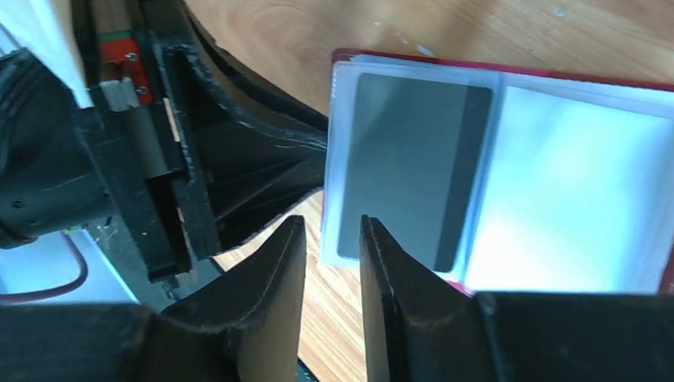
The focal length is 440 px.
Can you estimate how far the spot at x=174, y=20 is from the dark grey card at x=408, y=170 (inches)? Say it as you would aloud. four inches
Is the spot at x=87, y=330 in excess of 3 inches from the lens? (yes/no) no
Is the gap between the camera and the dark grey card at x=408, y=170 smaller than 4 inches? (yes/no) no
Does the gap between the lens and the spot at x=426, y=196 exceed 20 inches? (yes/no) no
